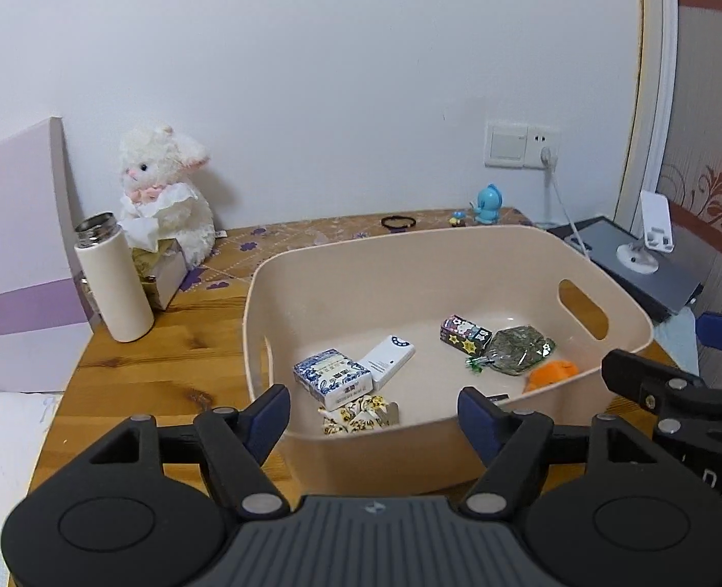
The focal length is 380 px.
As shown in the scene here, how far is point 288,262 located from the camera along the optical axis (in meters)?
0.340

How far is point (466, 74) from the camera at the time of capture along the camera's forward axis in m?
0.581

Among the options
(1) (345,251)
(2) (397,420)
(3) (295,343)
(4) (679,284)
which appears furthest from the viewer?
(4) (679,284)

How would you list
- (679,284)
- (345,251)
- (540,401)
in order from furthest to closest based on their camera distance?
(679,284)
(345,251)
(540,401)

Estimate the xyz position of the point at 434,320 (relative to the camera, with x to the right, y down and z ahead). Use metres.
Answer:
(0.080, 0.030, 0.415)

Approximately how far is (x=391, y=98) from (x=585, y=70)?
1.390ft

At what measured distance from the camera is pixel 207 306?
1.571 ft

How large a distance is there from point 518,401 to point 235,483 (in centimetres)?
16.9

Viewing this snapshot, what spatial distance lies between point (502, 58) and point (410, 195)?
0.322 metres

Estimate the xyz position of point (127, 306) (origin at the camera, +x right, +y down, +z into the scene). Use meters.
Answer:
(-0.284, 0.015, 0.402)

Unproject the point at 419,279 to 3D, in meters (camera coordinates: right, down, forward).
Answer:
(0.060, -0.015, 0.386)

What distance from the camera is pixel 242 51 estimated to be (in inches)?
19.92

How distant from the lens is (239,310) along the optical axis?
47.1 centimetres

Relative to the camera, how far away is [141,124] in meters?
0.535

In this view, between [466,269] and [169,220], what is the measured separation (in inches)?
16.34

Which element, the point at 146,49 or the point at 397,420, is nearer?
the point at 397,420

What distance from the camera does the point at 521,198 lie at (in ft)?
2.423

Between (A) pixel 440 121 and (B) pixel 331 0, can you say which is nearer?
(B) pixel 331 0

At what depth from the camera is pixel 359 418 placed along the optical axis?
30.1cm

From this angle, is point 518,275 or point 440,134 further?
point 440,134

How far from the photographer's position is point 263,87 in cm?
54.9

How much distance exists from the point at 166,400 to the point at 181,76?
19.73 inches

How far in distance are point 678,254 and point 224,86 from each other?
99.6 cm
